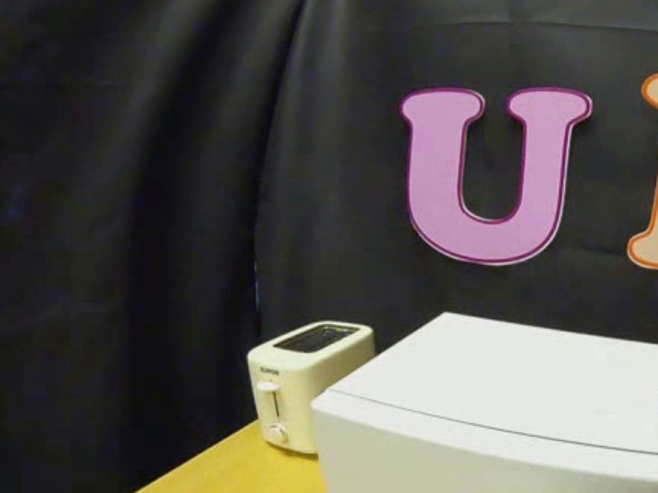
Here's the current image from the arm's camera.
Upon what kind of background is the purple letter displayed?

Black fabric

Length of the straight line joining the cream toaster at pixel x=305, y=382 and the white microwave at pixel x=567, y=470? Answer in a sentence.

The Euclidean distance from the cream toaster at pixel x=305, y=382 to the white microwave at pixel x=567, y=470 measures 0.439 m.

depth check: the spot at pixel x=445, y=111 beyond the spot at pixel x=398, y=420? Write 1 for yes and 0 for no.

1

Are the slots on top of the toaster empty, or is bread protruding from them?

No bread is protruding

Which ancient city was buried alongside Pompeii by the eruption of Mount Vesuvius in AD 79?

Herculaneum

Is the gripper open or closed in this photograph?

The gripper is not visible, so its state cannot be determined.

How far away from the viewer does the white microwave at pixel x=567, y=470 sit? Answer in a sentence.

The white microwave at pixel x=567, y=470 is at a depth of 0.238 m.

